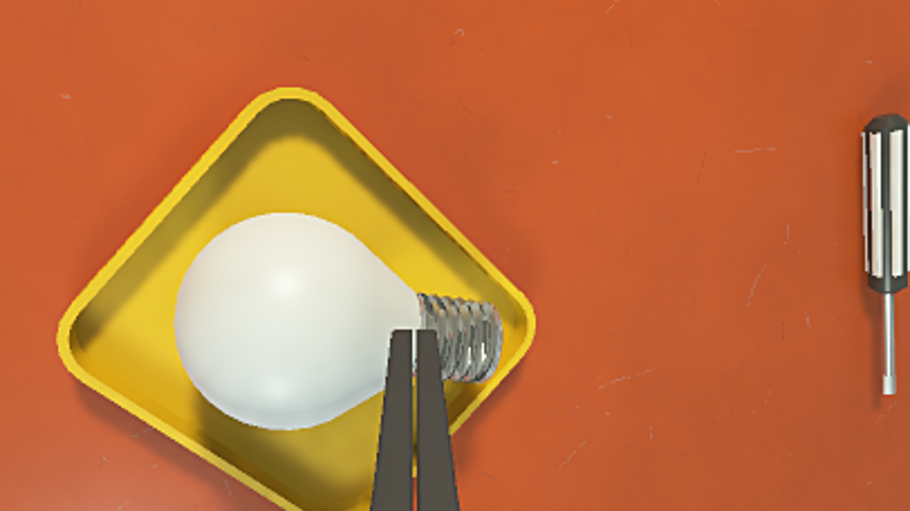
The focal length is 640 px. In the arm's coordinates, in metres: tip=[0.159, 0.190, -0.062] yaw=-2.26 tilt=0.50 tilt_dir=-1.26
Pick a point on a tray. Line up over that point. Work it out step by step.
Tray: at (238, 187)
Spot straight below the gripper: (397, 321)
Error right in the picture ≈ -0.036 m
Error up in the picture ≈ 0.031 m
Picture right, in the arm's axes = (cos(yaw), sin(yaw)) = (cos(-2.26), sin(-2.26)) = (-0.636, -0.772)
Picture up, in the arm's axes = (-sin(yaw), cos(yaw)) = (0.772, -0.636)
Move = error right × picture right + error up × picture up = -0.036 × (-0.636, -0.772) + 0.031 × (0.772, -0.636) = (0.047, 0.008) m
New position = tip + move = (0.159, 0.190) + (0.047, 0.008) = (0.206, 0.198) m
Distance to move = √(0.047² + 0.008²) = 0.048 m
Lined up to begin with (within 0.02 m)? 0.048 ≥ 0.02, so no
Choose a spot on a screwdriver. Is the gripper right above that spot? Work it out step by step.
Screwdriver: at (886, 223)
Spot straight below the gripper: (397, 321)
Error right in the picture ≈ 0.216 m
Error up in the picture ≈ 0.008 m
Picture right, in the arm's axes = (cos(yaw), sin(yaw)) = (cos(-2.26), sin(-2.26)) = (-0.636, -0.772)
Picture up, in the arm's axes = (-sin(yaw), cos(yaw)) = (0.772, -0.636)
Move = error right × picture right + error up × picture up = 0.216 × (-0.636, -0.772) + 0.008 × (0.772, -0.636) = (-0.131, -0.172) m
New position = tip + move = (0.159, 0.190) + (-0.131, -0.172) = (0.028, 0.018) m
Distance to move = √((-0.131)² + (-0.172)²) = 0.216 m
Lined up (within 0.02 m)? 0.216 ≥ 0.02, so no
